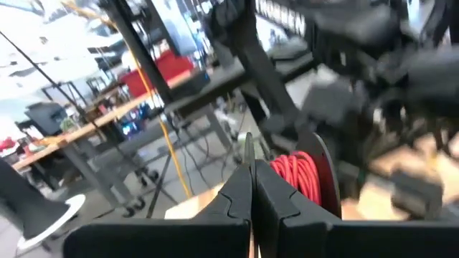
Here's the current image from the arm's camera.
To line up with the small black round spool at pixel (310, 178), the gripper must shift right.
